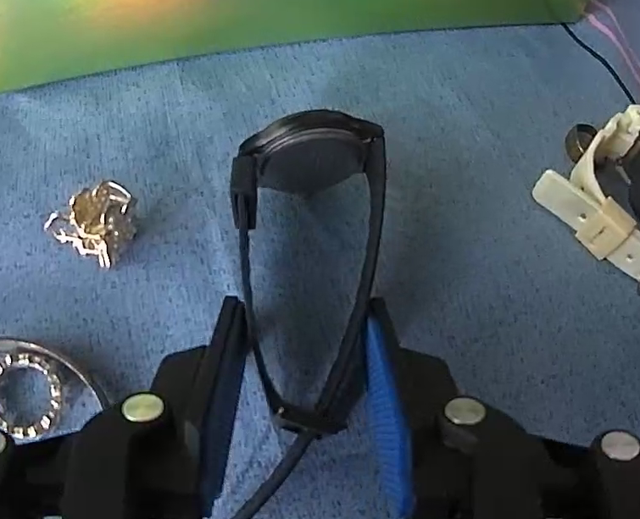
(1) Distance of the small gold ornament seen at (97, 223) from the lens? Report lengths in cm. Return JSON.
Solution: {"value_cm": 12.4}
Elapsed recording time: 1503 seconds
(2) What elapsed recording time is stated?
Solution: 1503 seconds
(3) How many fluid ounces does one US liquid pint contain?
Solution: One US liquid pint contains 16 US fluid ounces.
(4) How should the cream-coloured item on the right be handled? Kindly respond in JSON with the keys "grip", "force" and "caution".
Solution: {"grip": "hold by the strap", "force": "gentle", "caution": "avoid pressing on the face"}
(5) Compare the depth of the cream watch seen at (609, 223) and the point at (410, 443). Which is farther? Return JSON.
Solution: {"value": "cream watch seen at (609, 223)"}
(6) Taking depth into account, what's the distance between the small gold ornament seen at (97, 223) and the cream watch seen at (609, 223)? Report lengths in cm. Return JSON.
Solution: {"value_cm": 14.7}
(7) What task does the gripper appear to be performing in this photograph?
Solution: Grasping a black wristwatch.
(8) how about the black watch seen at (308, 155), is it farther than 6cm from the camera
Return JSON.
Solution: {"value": true}
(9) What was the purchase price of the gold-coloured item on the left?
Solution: The photograph cannot tell.
